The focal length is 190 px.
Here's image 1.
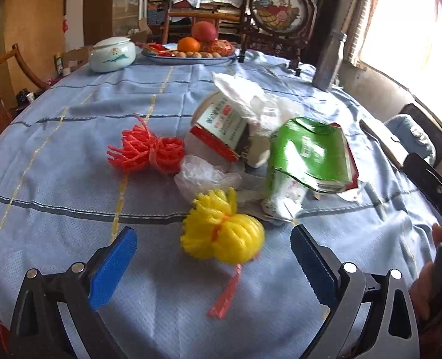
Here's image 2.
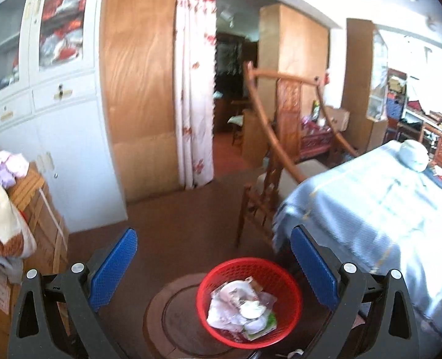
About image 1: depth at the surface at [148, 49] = 40.7 cm.
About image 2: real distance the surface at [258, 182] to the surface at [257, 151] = 149.2 cm.
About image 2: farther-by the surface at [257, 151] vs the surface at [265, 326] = 195.7 cm.
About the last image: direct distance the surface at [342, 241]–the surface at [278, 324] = 23.8 cm.
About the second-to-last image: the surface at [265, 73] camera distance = 47.6 cm.
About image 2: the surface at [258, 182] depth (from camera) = 82.9 cm.
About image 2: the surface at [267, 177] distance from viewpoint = 71.9 cm.
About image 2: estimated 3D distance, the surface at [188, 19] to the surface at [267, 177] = 130.3 cm.
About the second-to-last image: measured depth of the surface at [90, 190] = 14.6 cm.
